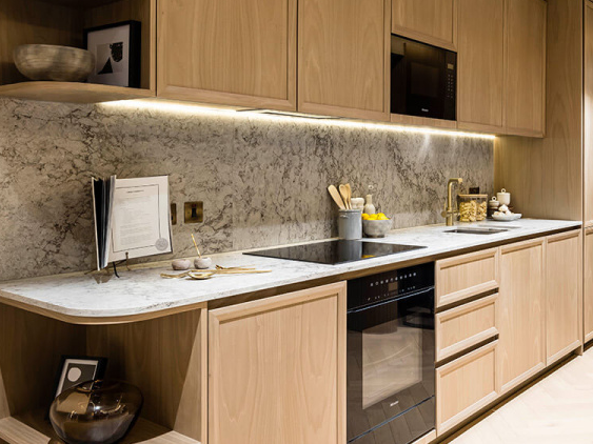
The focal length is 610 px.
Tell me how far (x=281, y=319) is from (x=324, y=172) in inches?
45.6

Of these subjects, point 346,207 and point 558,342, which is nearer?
point 346,207

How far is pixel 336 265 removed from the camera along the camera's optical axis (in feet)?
7.12

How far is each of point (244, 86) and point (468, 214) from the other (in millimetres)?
2068

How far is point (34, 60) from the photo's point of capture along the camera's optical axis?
74.0 inches

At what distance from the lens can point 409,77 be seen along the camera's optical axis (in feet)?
9.52

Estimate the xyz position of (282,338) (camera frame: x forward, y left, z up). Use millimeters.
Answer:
(2016, 31, -372)

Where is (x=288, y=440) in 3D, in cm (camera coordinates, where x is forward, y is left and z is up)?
(206, 1, -71)

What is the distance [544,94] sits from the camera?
13.2ft

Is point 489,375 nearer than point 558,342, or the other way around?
point 489,375

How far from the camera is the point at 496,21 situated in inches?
137

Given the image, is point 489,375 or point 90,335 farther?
point 489,375

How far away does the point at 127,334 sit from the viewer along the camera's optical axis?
2073 mm

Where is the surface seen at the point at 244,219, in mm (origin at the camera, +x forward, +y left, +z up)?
(2669, 201, 14)

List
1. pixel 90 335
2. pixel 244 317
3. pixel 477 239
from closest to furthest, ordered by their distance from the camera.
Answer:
pixel 244 317 < pixel 90 335 < pixel 477 239

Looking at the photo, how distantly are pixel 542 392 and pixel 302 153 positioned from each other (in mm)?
1930

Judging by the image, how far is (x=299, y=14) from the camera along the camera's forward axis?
2395 millimetres

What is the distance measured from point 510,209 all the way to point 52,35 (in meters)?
3.14

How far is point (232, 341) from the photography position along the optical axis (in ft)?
6.15

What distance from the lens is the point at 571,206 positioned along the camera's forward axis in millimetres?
3888

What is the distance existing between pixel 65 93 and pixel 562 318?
3088 mm

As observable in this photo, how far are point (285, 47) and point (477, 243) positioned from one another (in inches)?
49.5

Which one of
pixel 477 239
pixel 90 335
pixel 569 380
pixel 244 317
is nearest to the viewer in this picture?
pixel 244 317
